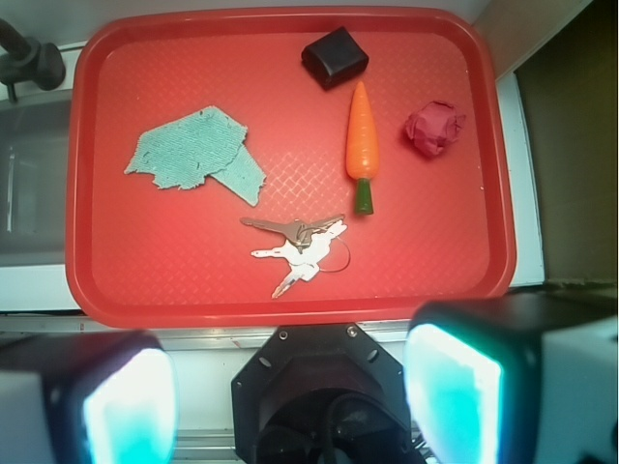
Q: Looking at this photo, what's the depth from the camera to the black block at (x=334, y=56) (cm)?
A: 28 cm, roughly.
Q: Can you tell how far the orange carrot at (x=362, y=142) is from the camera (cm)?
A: The camera is 27 cm from the orange carrot at (x=362, y=142).
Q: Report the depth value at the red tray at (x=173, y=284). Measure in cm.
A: Maybe 28 cm.
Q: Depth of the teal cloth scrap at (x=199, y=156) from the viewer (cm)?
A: Approximately 29 cm.
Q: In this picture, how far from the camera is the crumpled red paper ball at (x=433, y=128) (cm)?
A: Roughly 27 cm.
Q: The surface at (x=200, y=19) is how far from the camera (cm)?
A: Around 29 cm.
